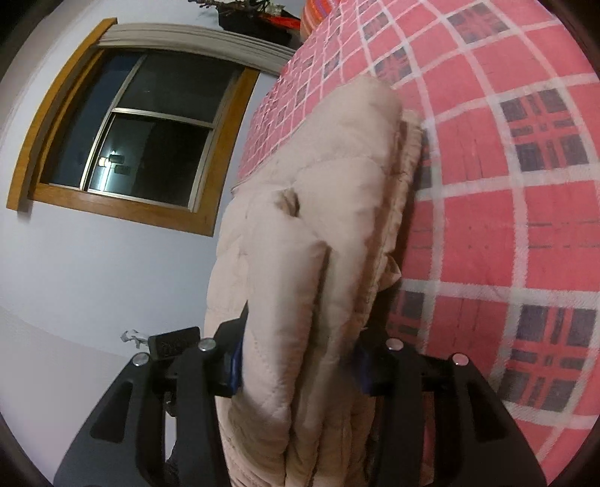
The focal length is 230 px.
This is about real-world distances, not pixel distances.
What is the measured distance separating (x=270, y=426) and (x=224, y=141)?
5.519 feet

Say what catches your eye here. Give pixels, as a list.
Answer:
- red plaid sheet (506, 210)

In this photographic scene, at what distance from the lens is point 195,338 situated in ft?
0.883

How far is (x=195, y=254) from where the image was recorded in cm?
140.0

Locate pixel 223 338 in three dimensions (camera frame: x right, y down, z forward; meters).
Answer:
(-0.032, 0.038, 0.084)

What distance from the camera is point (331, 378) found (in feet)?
0.265

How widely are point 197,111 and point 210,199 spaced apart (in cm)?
72.5

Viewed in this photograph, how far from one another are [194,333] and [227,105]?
169.9cm

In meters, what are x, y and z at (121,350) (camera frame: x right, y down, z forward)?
(-1.301, 0.763, 1.129)

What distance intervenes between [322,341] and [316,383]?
19 mm

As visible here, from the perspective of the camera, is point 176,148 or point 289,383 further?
point 176,148

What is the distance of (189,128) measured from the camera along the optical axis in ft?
4.557

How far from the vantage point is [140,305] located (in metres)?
1.224

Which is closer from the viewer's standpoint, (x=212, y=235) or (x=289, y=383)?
(x=289, y=383)

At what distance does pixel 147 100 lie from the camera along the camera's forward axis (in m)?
1.210

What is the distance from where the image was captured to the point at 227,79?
55.81 inches

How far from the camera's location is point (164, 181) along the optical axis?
135.8cm
